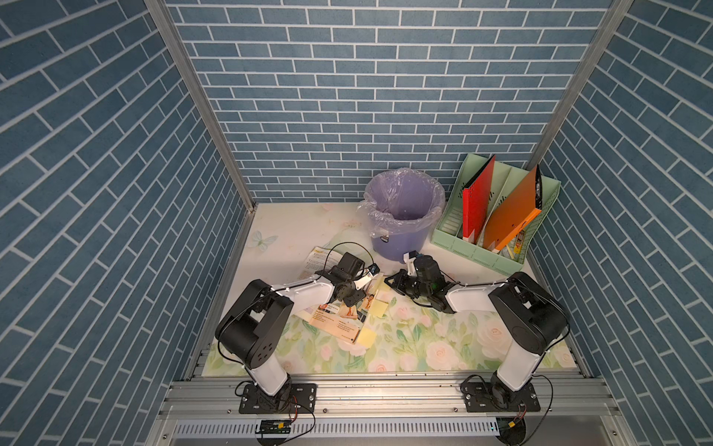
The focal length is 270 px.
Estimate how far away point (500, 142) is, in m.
1.04
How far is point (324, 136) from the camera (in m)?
1.01
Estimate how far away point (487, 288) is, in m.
0.58
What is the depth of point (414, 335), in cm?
86.7
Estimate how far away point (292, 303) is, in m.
0.49
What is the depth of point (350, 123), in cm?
96.9
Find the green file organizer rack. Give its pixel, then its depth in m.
(491, 213), 1.149 m
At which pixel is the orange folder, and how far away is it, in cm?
(523, 201), 79.8 cm
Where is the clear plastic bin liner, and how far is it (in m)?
(397, 199), 1.023 m
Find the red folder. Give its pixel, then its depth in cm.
(477, 194), 90.4 cm
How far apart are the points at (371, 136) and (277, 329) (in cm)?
75.9
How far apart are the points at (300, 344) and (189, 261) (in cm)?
43.1
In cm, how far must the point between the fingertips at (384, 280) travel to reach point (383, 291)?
4.0
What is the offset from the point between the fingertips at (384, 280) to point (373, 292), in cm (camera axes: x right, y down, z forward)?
-3.9, 4.4, 0.9
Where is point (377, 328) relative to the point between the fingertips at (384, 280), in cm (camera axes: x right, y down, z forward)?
-2.8, 14.5, -5.5
